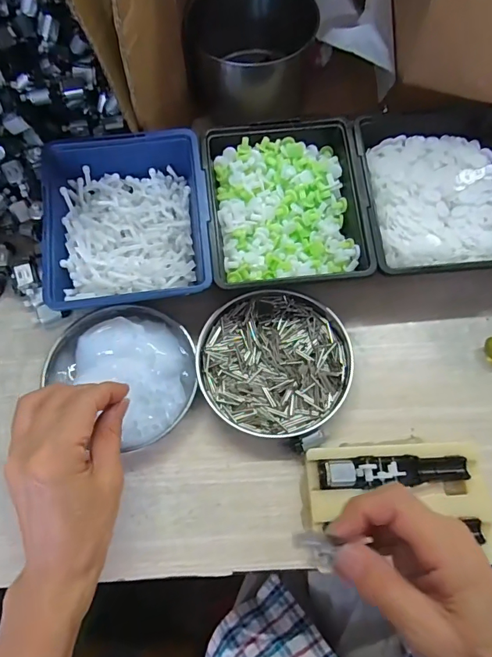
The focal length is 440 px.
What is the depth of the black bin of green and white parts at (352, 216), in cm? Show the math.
Edge pixels: (209, 212), (367, 195)
Real size: about 15.0 cm
Apparent size = sqrt((367 - 209)^2 + (212 - 195)^2) = 159 px
Depth = focal length * real size / apparent size = 440 * 15.0 / 159 = 41.5 cm
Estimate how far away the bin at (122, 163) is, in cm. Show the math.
Edge pixels: (126, 135), (126, 303)
Real size: about 15.8 cm
Apparent size = 303 - 135 = 168 px
Depth = focal length * real size / apparent size = 440 * 15.8 / 168 = 41.4 cm
